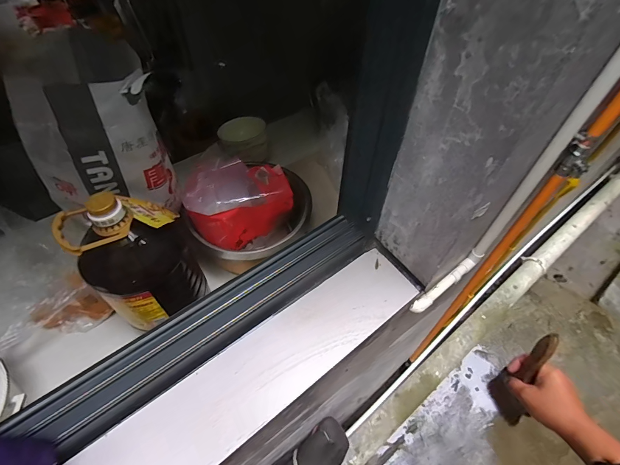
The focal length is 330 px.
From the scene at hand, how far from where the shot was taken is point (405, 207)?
1.812ft

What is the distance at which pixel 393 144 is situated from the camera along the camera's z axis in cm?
49.3

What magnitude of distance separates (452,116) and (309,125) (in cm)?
78.6

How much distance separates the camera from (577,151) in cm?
58.5

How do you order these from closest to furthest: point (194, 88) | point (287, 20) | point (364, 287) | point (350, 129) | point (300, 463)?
point (350, 129) → point (364, 287) → point (300, 463) → point (287, 20) → point (194, 88)

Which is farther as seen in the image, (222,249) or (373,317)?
(222,249)

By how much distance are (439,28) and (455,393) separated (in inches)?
69.01

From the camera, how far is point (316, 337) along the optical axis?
1.825 ft

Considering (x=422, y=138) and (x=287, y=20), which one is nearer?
(x=422, y=138)

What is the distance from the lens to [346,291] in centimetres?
61.4

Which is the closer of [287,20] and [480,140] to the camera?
[480,140]

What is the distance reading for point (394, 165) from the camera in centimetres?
51.7

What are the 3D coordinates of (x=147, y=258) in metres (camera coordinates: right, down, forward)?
(-0.278, 0.045, 0.555)

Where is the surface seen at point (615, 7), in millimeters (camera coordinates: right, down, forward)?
(252, -185, 268)

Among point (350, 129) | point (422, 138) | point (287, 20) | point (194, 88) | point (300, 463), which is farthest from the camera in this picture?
point (194, 88)

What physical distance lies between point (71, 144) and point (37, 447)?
426 millimetres

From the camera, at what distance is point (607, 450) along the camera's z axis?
39.3 cm

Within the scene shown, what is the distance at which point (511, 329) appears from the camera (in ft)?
6.26

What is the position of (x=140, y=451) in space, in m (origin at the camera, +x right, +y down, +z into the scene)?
(-0.241, 0.311, 0.463)

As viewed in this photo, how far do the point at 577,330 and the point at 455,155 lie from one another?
2.21 meters

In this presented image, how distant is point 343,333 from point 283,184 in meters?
0.40

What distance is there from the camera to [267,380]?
513mm

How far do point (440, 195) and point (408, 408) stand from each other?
4.017ft
